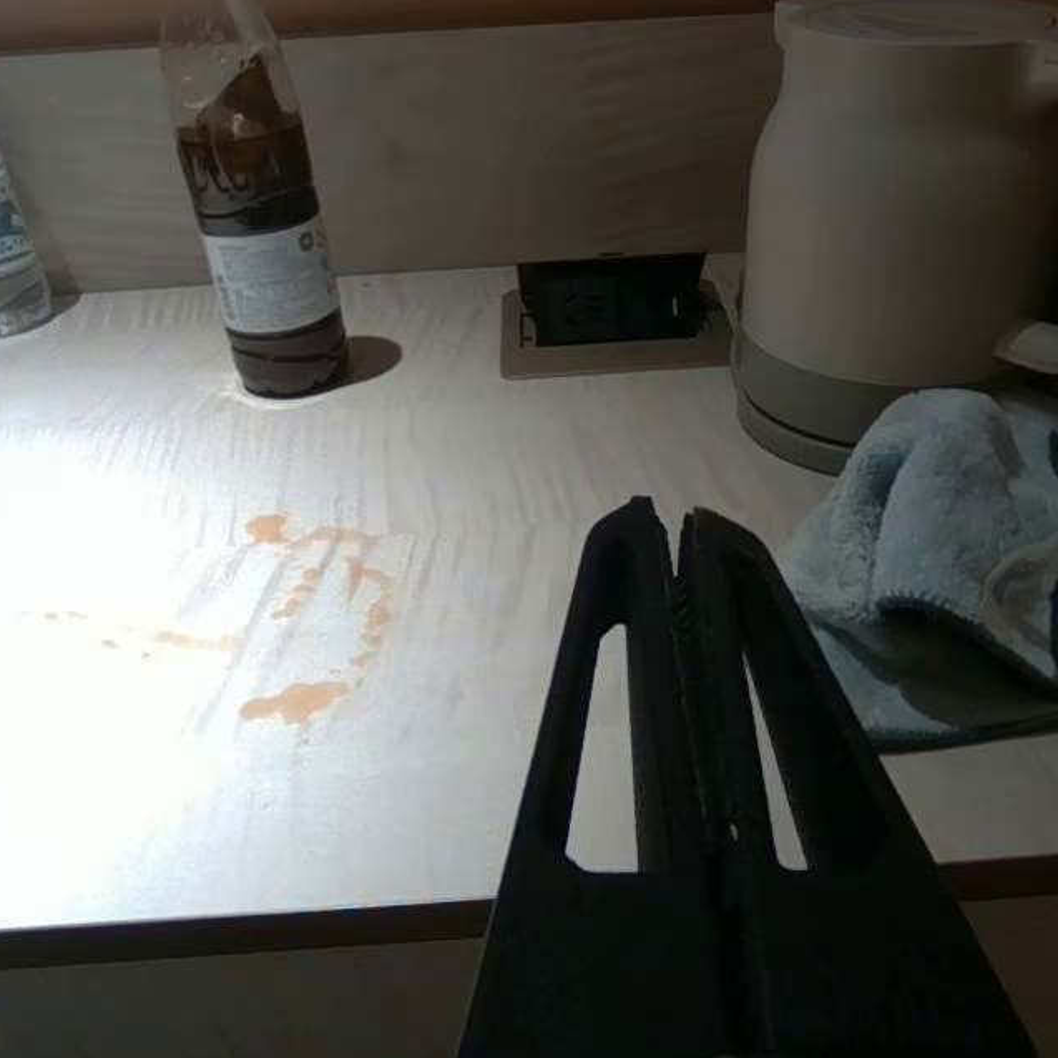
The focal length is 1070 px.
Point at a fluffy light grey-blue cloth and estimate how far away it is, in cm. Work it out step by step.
Position in the image: (935, 545)
Edge pixels: (904, 396), (970, 741)
Size in the image = √((970 - 904)² + (741 - 396)²) = 351 px
Real size ≈ 12.3 cm
Distance from the camera = focal length × real size / size in the image = 1070 × 12.3 / 351 = 37.5 cm
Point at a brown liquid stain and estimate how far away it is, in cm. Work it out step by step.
Position in the image: (301, 698)
Edge pixels: (259, 719), (349, 686)
Size in the image = √((349 - 259)² + (719 - 686)²) = 96 px
Real size ≈ 3.4 cm
Distance from the camera = focal length × real size / size in the image = 1070 × 3.4 / 96 = 37.9 cm
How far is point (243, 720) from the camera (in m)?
0.390
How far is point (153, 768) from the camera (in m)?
0.371
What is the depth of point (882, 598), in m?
0.348
